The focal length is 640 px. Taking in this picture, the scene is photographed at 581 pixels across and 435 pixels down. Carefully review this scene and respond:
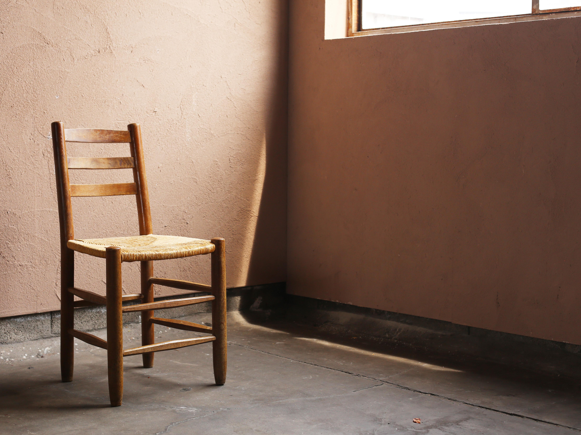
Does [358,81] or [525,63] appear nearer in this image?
[525,63]

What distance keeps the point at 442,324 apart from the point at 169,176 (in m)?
1.44

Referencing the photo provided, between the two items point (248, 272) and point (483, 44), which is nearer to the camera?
point (483, 44)

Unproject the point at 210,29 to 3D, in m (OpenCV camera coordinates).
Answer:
(-0.40, -0.93, 3.17)

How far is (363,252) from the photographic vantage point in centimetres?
317

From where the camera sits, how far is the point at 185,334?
309cm

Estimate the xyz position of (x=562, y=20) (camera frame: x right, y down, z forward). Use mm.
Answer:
(1067, -772, 2503)

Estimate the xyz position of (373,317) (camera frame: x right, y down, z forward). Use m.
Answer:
(0.41, 0.49, 3.15)

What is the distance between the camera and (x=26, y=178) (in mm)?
2613

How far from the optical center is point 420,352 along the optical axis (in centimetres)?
280

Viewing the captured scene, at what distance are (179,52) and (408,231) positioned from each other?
1376 millimetres

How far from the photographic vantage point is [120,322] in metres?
2.05

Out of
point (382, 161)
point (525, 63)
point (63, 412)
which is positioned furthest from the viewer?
point (382, 161)

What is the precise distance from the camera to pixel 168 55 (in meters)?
3.02

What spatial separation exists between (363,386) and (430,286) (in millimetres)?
774

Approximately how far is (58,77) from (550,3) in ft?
6.79

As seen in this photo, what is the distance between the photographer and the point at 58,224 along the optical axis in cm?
273

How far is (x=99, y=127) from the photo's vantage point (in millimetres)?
2804

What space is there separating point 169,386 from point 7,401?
0.53m

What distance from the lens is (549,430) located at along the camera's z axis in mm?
1910

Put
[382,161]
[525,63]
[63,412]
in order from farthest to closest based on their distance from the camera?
[382,161] > [525,63] > [63,412]

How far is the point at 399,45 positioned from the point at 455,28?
284 mm

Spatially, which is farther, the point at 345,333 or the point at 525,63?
the point at 345,333
